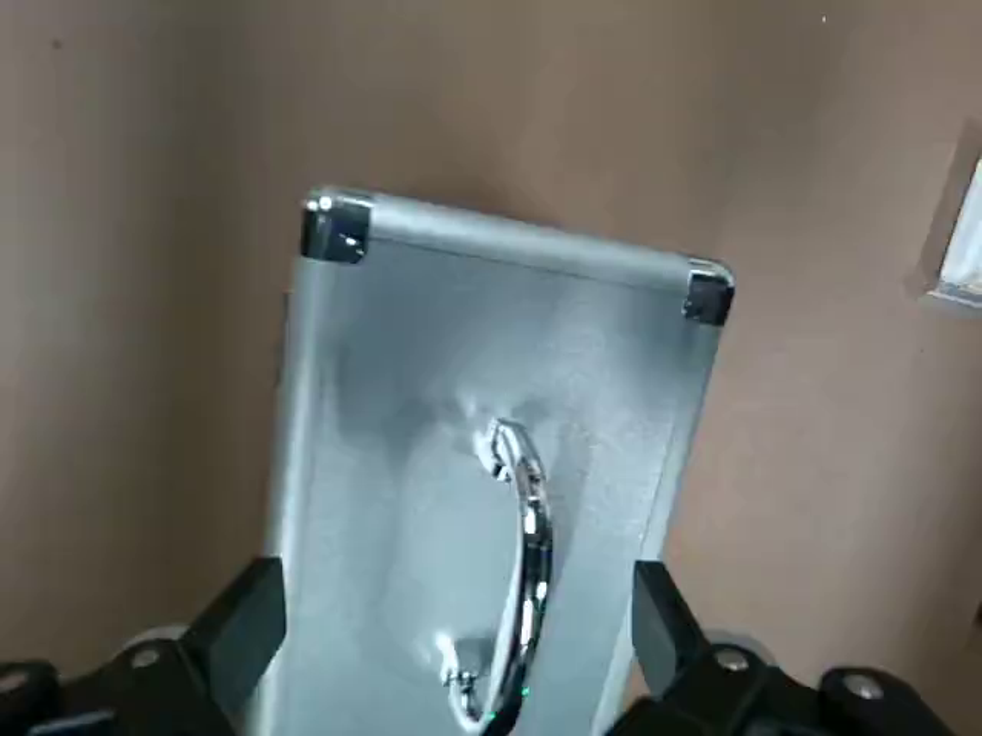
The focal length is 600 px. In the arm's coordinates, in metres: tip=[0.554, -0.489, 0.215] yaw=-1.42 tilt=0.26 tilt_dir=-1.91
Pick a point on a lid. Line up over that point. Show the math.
Lid: pixel (491, 445)
Where the gripper would land: (436, 483)
Error right in the image ≈ 0.018 m
Error up in the image ≈ 0.014 m
Image right, in the arm's axes = (cos(yaw), sin(yaw)) = (cos(-1.42), sin(-1.42)) = (0.150, -0.989)
Image up, in the arm's axes = (-sin(yaw), cos(yaw)) = (0.989, 0.150)
Move = error right · image right + error up · image up = 0.018 · (0.150, -0.989) + 0.014 · (0.989, 0.150) = (0.017, -0.016) m
New position = tip + move = (0.554, -0.489) + (0.017, -0.016) = (0.571, -0.505) m
Length of the move = √(0.017² + (-0.016)²) = 0.023 m
Lined up already (within 0.02 m)? 0.023 ≥ 0.02, so no
